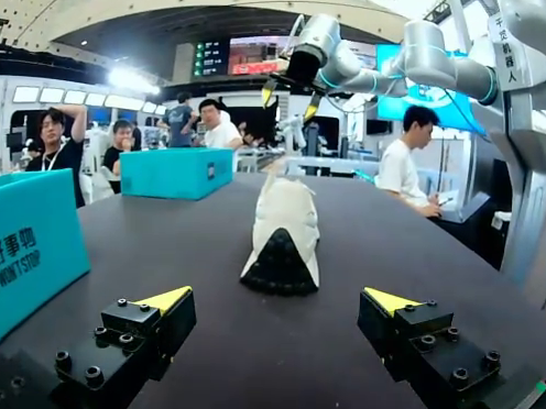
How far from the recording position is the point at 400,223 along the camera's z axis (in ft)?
1.66

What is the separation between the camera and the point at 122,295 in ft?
0.70

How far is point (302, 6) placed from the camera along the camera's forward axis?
13.001 ft

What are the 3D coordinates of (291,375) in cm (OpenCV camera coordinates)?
(1.3, 13.1, 14.3)

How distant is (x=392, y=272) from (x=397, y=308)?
0.844 ft

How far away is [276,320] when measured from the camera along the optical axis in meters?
0.21

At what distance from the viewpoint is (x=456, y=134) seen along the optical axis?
2476mm

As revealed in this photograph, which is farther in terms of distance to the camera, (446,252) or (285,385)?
(446,252)

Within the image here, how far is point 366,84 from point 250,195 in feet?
1.82

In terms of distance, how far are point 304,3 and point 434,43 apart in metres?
5.60

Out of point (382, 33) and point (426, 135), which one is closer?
point (426, 135)

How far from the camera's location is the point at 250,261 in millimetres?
278

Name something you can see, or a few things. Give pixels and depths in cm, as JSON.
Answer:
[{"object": "white sneaker", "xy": [282, 232], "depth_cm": 23.1}]

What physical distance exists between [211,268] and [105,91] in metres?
6.56

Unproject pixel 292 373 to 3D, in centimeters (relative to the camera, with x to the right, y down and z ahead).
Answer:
(1.4, 13.0, 14.5)

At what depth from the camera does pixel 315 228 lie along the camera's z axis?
25.3cm

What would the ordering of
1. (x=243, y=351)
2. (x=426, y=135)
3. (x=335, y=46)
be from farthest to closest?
(x=426, y=135)
(x=335, y=46)
(x=243, y=351)

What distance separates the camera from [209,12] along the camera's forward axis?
3984mm
